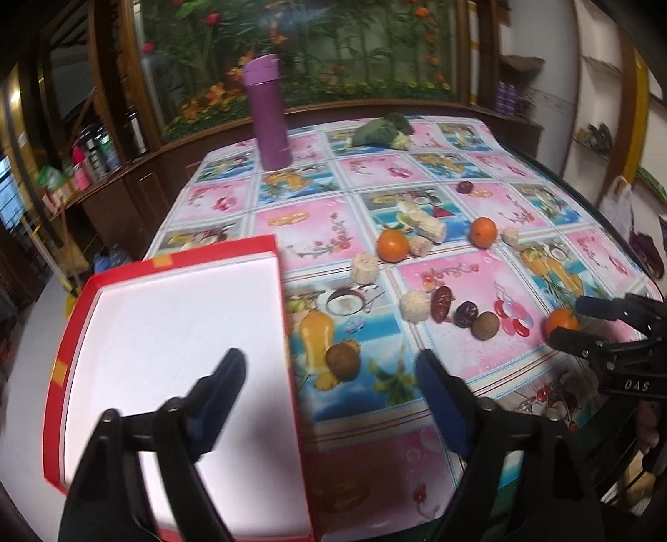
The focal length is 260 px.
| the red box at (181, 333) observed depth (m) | 0.20 |
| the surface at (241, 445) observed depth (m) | 0.14 |
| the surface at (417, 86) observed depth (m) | 1.08 |
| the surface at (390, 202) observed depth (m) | 0.33 |
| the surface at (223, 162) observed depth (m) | 0.51 |
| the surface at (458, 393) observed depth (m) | 0.07 |
